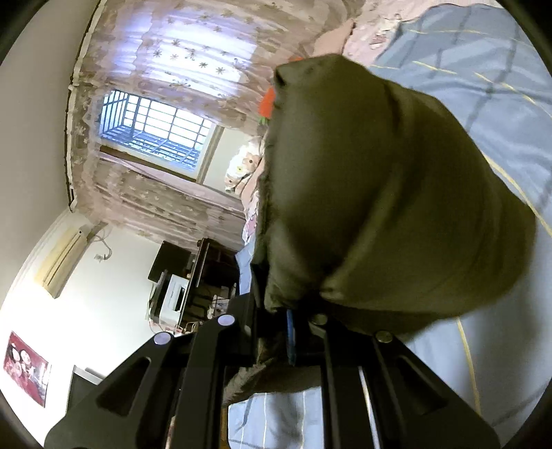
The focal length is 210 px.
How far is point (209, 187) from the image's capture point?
1.79 m

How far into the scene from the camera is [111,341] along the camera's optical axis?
1219 mm

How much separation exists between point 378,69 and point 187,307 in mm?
1834

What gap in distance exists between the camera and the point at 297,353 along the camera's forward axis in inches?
2.55

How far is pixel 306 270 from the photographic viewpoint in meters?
0.07

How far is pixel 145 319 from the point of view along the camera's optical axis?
154.4 cm

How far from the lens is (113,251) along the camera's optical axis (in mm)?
1820

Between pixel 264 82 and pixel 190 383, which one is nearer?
pixel 190 383

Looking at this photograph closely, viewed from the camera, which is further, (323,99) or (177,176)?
(177,176)

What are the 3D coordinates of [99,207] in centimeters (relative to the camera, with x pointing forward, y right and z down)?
(175.4, -190.9, -18.5)

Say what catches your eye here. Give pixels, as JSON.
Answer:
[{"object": "blue checked bedspread", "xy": [483, 90]}, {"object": "barred window", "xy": [155, 127]}]

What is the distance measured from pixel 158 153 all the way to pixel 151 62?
3.280ft

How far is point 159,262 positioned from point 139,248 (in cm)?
34.4

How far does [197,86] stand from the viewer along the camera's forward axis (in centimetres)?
120.1

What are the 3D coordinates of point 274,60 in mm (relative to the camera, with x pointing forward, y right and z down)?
(1125, 6, -1111)

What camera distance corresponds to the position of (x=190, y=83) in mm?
1181

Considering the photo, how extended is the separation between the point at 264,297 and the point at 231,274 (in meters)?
2.08

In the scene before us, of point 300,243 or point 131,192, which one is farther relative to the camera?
point 131,192
